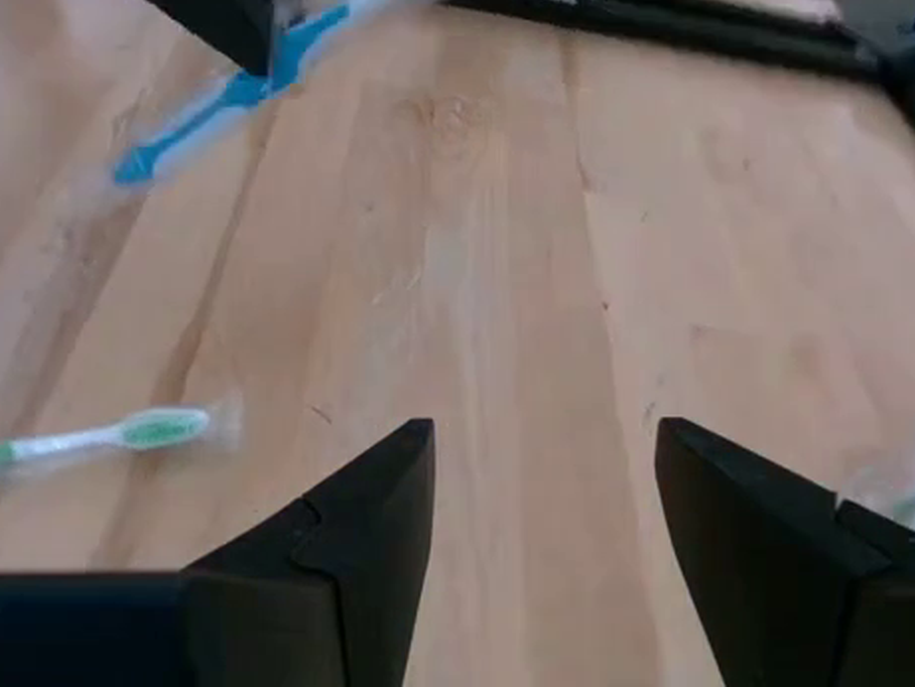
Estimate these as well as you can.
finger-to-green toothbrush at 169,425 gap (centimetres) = 17.7
